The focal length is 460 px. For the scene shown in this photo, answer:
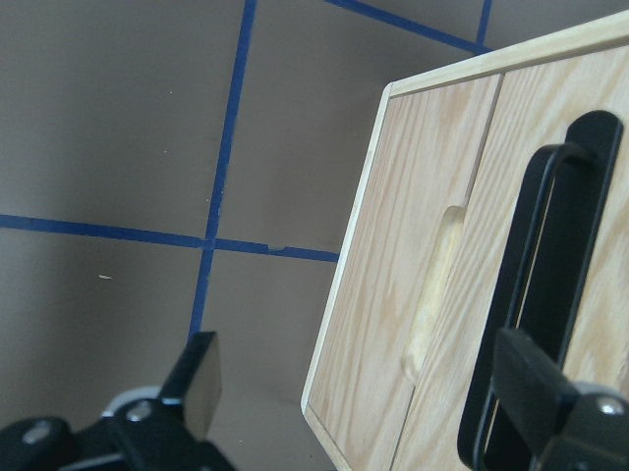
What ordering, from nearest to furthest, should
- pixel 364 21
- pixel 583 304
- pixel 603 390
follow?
1. pixel 603 390
2. pixel 583 304
3. pixel 364 21

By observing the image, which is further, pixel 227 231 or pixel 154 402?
pixel 227 231

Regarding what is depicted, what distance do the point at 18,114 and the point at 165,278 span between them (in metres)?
0.168

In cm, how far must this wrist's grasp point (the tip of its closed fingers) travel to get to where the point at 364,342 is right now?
23.1

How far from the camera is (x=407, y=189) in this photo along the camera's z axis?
1.214 feet

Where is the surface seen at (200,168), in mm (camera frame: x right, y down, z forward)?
(-105, -57, 395)

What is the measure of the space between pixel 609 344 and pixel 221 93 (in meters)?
0.331

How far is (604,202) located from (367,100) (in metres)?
0.268

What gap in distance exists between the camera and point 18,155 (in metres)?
0.347

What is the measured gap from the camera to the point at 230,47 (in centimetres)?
38.9

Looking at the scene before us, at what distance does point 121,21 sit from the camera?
0.357 metres

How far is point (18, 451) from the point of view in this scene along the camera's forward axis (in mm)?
87

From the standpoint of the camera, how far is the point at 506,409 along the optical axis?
0.135 meters

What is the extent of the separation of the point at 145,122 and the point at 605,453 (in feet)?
1.231

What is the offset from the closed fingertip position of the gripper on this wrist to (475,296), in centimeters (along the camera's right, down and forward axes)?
(8.1, -0.1, 11.9)

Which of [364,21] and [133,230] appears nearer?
[133,230]

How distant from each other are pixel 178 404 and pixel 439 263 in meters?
0.241

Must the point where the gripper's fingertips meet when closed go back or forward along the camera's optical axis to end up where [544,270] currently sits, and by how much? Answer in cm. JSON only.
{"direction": "forward", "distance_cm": 6.5}

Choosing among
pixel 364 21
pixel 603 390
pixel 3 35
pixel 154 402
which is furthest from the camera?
pixel 364 21

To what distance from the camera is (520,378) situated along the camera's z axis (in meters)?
0.125

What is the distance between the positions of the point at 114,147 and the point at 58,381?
0.658 feet

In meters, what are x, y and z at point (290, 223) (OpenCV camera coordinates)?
(-0.030, -0.010, 0.433)

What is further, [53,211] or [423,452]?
[53,211]

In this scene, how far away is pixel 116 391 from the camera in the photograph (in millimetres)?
401

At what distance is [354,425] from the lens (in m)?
0.368

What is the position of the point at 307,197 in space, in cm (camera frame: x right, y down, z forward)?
(-1.5, -3.4, 43.5)

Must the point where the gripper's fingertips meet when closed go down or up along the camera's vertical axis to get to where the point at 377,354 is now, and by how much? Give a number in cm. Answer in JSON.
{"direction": "down", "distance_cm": 5.6}
